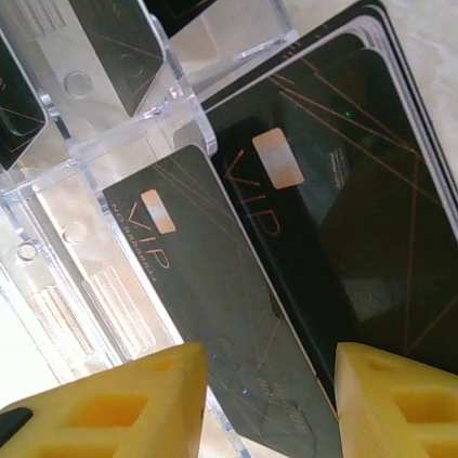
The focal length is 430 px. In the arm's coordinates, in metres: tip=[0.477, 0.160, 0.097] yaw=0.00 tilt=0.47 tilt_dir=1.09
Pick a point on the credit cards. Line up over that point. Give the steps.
Credit cards: pixel (248, 297)
Going straight down, the gripper lands at: (268, 357)
Gap right in the image ≈ -0.004 m
Gap up in the image ≈ 0.014 m
Image right, in the arm's axes = (cos(yaw), sin(yaw)) = (cos(0.00), sin(0.00)) = (1.000, 0.000)
Image up, in the arm's axes = (-sin(yaw), cos(yaw)) = (0.000, 1.000)
Move = gap right × image right + gap up × image up = -0.004 × (1.000, 0.000) + 0.014 × (0.000, 1.000) = (-0.004, 0.014) m
Target = tip + move = (0.477, 0.160) + (-0.004, 0.014) = (0.473, 0.174) m
Length of the move = √((-0.004)² + 0.014²) = 0.015 m
Lined up before the move (within 0.02 m)? 0.015 < 0.02, so yes
